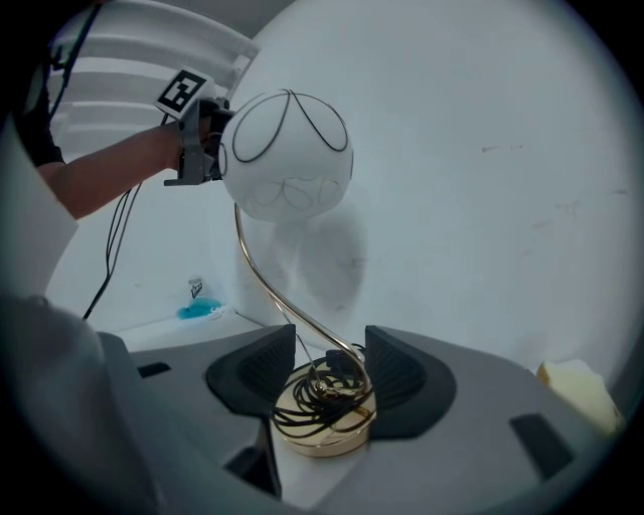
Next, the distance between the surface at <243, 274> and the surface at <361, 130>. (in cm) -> 49.3 cm or so.
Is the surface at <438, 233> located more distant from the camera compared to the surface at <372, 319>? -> No.
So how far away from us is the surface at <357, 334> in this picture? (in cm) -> 24.5 cm, roughly.
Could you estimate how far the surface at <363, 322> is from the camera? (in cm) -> Close to 23.8 cm.
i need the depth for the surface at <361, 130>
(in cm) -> That's 20.4 cm.
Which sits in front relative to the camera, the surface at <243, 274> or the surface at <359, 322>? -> The surface at <359, 322>.
